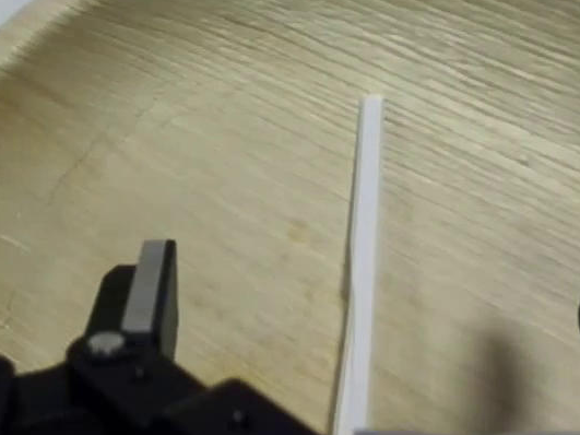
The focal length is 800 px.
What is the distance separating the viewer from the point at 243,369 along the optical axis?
218mm

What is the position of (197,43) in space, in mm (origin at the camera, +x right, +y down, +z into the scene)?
(-25, -46, 208)

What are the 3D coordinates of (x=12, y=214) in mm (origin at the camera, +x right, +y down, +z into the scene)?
(-76, -1, 216)

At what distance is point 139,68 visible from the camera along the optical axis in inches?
8.27

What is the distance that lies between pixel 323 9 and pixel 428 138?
4.3cm

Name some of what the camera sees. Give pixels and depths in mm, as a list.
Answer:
- plate (66, 133): 213 mm
- white spoon (363, 275): 212 mm

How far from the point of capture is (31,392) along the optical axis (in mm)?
111

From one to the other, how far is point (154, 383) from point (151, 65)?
0.12 metres

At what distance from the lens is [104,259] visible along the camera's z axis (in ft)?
0.72

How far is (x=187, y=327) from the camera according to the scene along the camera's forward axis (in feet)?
0.72

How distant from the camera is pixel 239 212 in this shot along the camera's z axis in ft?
0.71

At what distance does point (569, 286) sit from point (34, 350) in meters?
0.14

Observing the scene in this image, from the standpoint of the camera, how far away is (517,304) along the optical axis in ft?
0.68

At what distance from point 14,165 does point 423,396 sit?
0.408 feet

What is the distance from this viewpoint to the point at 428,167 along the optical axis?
20.9 cm
